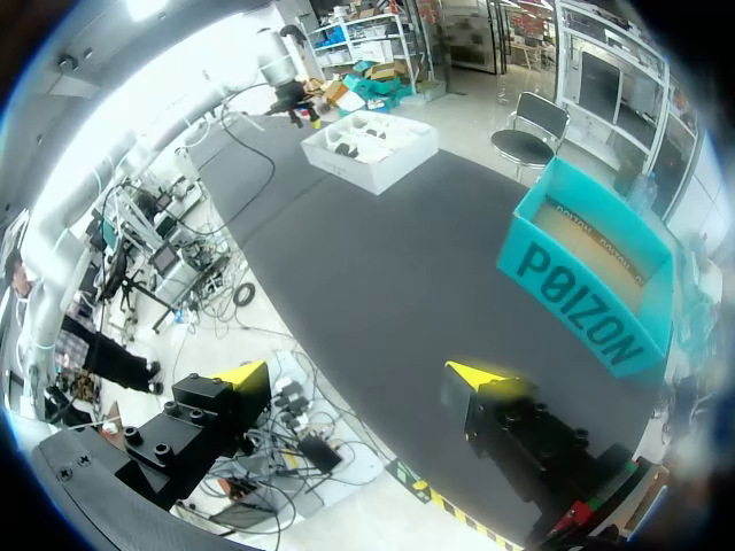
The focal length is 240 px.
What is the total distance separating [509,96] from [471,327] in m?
4.050

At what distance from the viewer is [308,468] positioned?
837 millimetres

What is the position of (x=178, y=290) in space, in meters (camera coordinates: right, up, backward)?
(-1.558, -0.110, -1.660)

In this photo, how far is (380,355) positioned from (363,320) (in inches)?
3.11

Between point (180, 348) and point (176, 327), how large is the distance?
24.4 centimetres

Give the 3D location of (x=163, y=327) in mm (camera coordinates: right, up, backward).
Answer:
(-1874, -473, -1721)

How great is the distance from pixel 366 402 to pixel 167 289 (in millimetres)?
2016

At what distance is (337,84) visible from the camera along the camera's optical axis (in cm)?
271.7

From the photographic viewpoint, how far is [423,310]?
453 millimetres

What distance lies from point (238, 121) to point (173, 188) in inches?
93.92

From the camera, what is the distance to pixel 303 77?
3624mm

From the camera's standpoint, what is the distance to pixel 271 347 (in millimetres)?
1361

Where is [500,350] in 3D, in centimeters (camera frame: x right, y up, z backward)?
(25.4, -13.2, -37.4)

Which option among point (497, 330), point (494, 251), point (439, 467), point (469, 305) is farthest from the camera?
point (494, 251)

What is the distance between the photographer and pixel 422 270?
0.497m

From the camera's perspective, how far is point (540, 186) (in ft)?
1.249

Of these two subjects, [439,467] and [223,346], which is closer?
[439,467]

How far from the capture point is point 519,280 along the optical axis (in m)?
0.410

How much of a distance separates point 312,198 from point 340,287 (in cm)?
34.6

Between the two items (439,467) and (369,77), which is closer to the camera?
(439,467)

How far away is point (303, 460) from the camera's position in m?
0.865

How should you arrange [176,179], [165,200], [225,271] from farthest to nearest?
[176,179]
[165,200]
[225,271]
